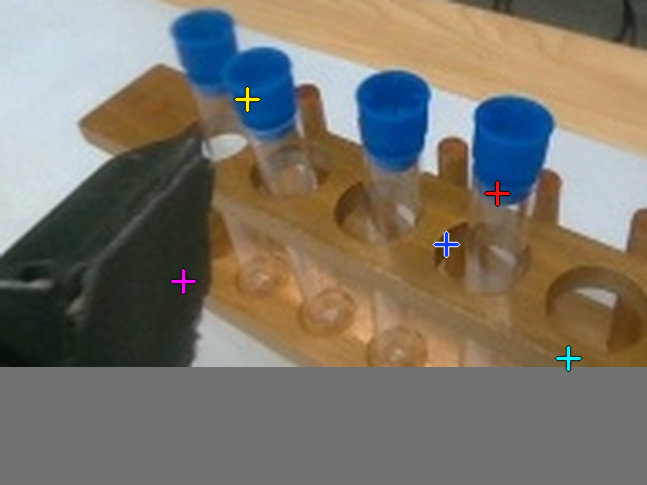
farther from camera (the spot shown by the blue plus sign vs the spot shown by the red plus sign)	the spot shown by the blue plus sign
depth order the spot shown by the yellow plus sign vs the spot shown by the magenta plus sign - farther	the spot shown by the yellow plus sign
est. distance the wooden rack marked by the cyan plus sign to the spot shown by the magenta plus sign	9.8 centimeters
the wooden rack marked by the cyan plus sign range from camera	15.2 centimeters
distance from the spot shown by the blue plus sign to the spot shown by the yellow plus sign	6.0 centimeters
